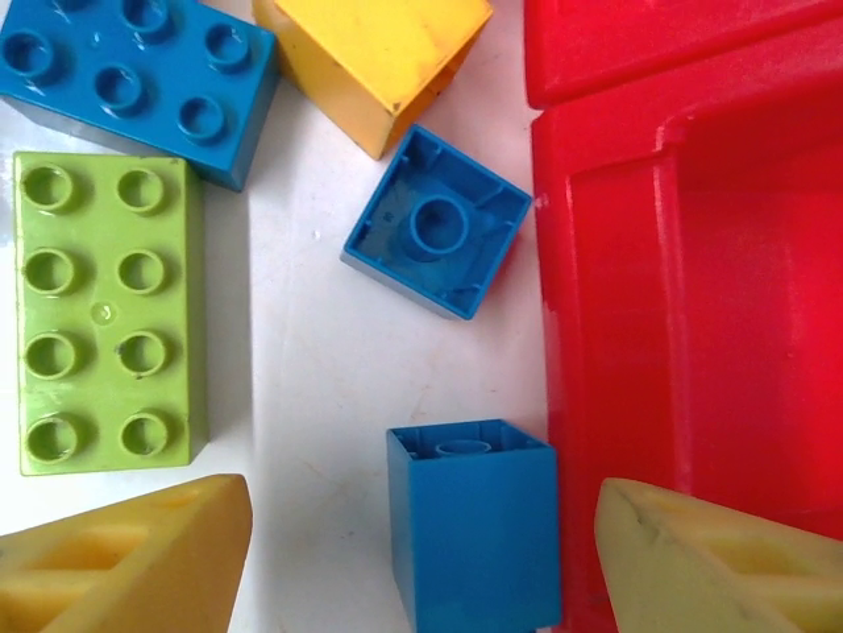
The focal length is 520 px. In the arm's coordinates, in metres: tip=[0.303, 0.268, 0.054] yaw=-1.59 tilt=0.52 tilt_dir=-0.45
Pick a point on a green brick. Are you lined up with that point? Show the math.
Green brick: at (109, 257)
Spot straight below the gripper: (413, 482)
Offset right in the picture ≈ -0.061 m
Offset up in the picture ≈ 0.045 m
Picture right, in the arm's axes = (cos(yaw), sin(yaw)) = (cos(-1.59), sin(-1.59)) = (-0.019, -1.000)
Picture up, in the arm's axes = (-sin(yaw), cos(yaw)) = (1.000, -0.019)
Move = offset right × picture right + offset up × picture up = -0.061 × (-0.019, -1.000) + 0.045 × (1.000, -0.019) = (0.046, 0.060) m
Target = tip + move = (0.303, 0.268) + (0.046, 0.060) = (0.349, 0.328) m
Distance to move = √(0.046² + 0.060²) = 0.076 m
Lined up (within 0.02 m)? 0.076 ≥ 0.02, so no
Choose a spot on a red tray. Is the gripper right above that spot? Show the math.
Red tray: at (672, 352)
Spot straight below the gripper: (413, 482)
Offset right in the picture ≈ 0.047 m
Offset up in the picture ≈ 0.027 m
Picture right, in the arm's axes = (cos(yaw), sin(yaw)) = (cos(-1.59), sin(-1.59)) = (-0.019, -1.000)
Picture up, in the arm's axes = (-sin(yaw), cos(yaw)) = (1.000, -0.019)
Move = offset right × picture right + offset up × picture up = 0.047 × (-0.019, -1.000) + 0.027 × (1.000, -0.019) = (0.026, -0.048) m
Target = tip + move = (0.303, 0.268) + (0.026, -0.048) = (0.329, 0.220) m
Distance to move = √(0.026² + (-0.048)²) = 0.055 m
Lined up (within 0.02 m)? 0.055 ≥ 0.02, so no
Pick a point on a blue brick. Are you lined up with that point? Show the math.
Blue brick: at (472, 484)
Spot straight below the gripper: (413, 482)
Offset right in the picture ≈ 0.012 m
Offset up in the picture ≈ -0.001 m
Picture right, in the arm's axes = (cos(yaw), sin(yaw)) = (cos(-1.59), sin(-1.59)) = (-0.019, -1.000)
Picture up, in the arm's axes = (-sin(yaw), cos(yaw)) = (1.000, -0.019)
Move = offset right × picture right + offset up × picture up = 0.012 × (-0.019, -1.000) + (-0.001) × (1.000, -0.019) = (-0.001, -0.012) m
Target = tip + move = (0.303, 0.268) + (-0.001, -0.012) = (0.302, 0.256) m
Distance to move = √((-0.001)² + (-0.012)²) = 0.012 m
Lined up (within 0.02 m)? 0.012 < 0.02, so yes
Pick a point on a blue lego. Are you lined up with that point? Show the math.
Blue lego: at (174, 78)
Spot straight below the gripper: (413, 482)
Offset right in the picture ≈ -0.049 m
Offset up in the picture ≈ 0.082 m
Picture right, in the arm's axes = (cos(yaw), sin(yaw)) = (cos(-1.59), sin(-1.59)) = (-0.019, -1.000)
Picture up, in the arm's axes = (-sin(yaw), cos(yaw)) = (1.000, -0.019)
Move = offset right × picture right + offset up × picture up = -0.049 × (-0.019, -1.000) + 0.082 × (1.000, -0.019) = (0.083, 0.047) m
Target = tip + move = (0.303, 0.268) + (0.083, 0.047) = (0.386, 0.315) m
Distance to move = √(0.083² + 0.047²) = 0.095 m
Lined up (within 0.02 m)? 0.095 ≥ 0.02, so no
